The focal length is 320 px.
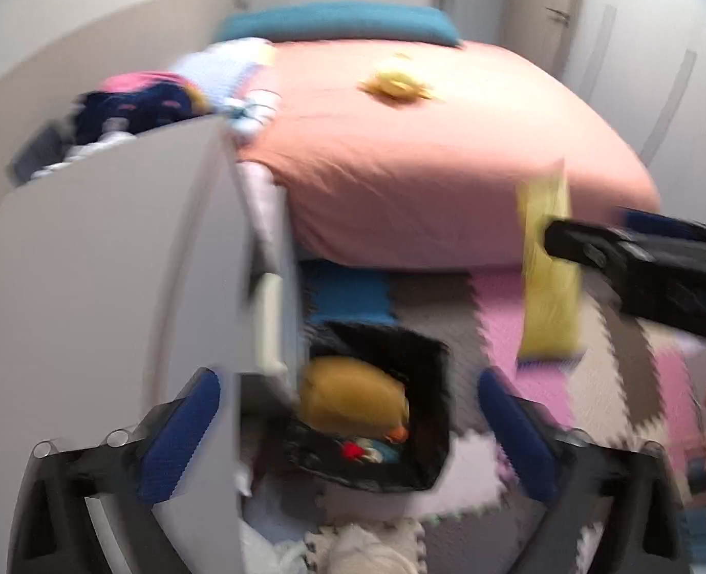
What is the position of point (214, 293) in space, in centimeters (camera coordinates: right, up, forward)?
(-13.2, -0.6, 28.3)

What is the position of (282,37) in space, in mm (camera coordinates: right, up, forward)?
(-387, 1377, 1316)

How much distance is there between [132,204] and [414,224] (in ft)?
2.447

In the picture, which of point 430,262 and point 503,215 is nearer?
point 503,215

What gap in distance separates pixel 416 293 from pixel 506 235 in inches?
14.11

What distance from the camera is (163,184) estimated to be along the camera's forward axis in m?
0.242

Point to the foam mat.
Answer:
(620, 374)

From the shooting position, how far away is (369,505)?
0.704 m

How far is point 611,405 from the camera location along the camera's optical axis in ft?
2.627

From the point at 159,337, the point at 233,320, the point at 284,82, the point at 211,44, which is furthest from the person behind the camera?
the point at 211,44

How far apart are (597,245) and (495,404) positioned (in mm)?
64

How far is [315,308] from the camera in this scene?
1022 millimetres

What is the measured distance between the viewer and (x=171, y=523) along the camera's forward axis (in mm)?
125

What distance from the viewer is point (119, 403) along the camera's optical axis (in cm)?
14.0

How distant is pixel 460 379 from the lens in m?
0.892

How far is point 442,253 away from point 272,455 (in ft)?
2.605

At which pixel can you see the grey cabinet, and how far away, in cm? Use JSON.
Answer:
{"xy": [93, 281], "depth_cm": 18.5}

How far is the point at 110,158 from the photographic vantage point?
0.281 meters

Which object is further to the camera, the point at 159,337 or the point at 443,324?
the point at 443,324
